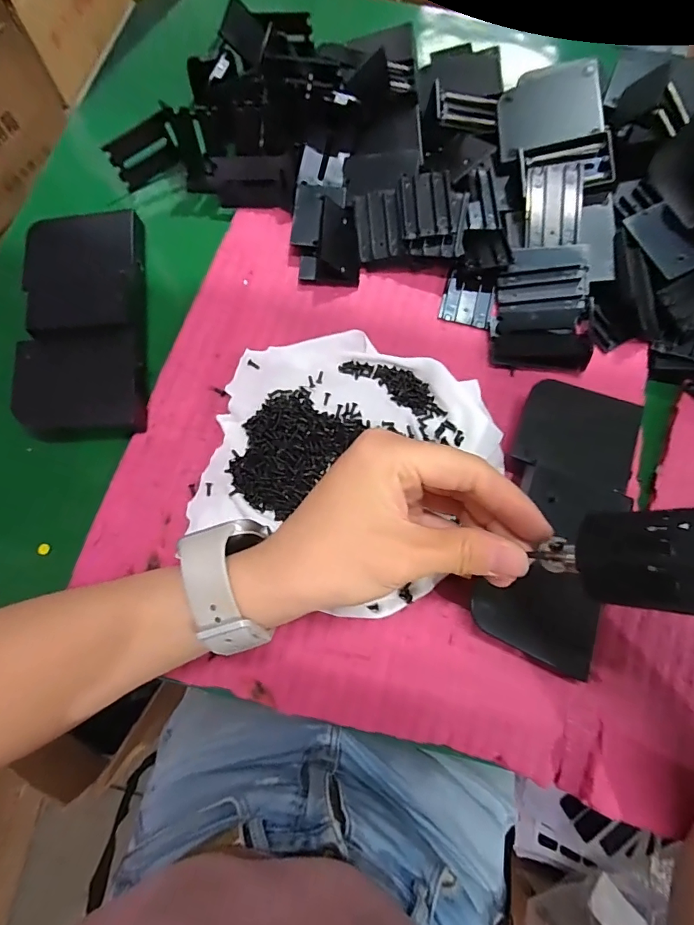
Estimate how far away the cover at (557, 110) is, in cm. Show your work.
Edge pixels: (497, 125), (601, 92)
Actual size: about 8.0 cm
Size in pixels = sqrt((601 - 497)^2 + (125 - 92)^2) = 109 px
Focal length: about 450 px
Distance = focal length * actual size / size in pixels = 450 * 8.0 / 109 = 33.0 cm
